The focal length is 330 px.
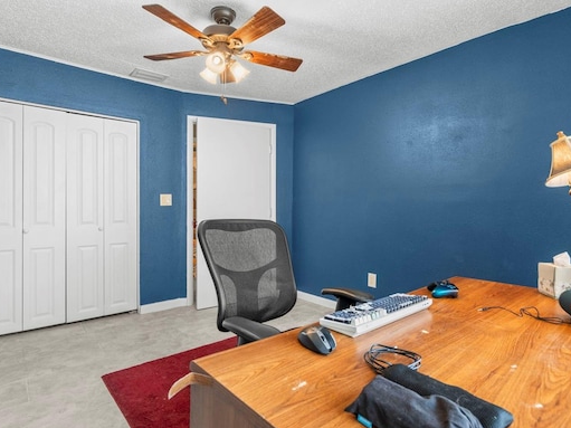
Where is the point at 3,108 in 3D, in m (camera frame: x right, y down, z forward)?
(-2.41, -0.90, 2.81)

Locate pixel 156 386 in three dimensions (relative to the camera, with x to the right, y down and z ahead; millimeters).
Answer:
(-835, 1119, 2147)

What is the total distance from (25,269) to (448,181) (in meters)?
3.79

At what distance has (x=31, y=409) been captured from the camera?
6.21ft

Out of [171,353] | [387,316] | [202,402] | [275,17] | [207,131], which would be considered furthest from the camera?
[207,131]

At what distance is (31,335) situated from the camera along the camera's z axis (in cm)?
292

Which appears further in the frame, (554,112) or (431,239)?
(431,239)

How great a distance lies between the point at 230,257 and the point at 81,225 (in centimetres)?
234

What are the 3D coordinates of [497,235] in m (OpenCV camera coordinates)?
(1.58, 0.16, 2.44)

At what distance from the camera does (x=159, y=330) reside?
10.1ft

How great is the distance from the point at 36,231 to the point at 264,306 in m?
2.54

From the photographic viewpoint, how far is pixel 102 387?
83.5 inches

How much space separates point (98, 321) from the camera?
327cm

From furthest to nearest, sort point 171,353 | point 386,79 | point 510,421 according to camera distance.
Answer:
point 386,79
point 171,353
point 510,421

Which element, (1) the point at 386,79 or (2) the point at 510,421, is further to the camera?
(1) the point at 386,79

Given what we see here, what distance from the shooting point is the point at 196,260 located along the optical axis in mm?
3796

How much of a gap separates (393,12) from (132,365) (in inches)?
121

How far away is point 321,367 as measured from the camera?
2.88 ft

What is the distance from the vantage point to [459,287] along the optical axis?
1.78 m

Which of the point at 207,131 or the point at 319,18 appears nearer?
the point at 319,18

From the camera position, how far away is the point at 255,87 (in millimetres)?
3646

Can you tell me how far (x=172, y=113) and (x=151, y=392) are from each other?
2.81 m

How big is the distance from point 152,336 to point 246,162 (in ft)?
7.04
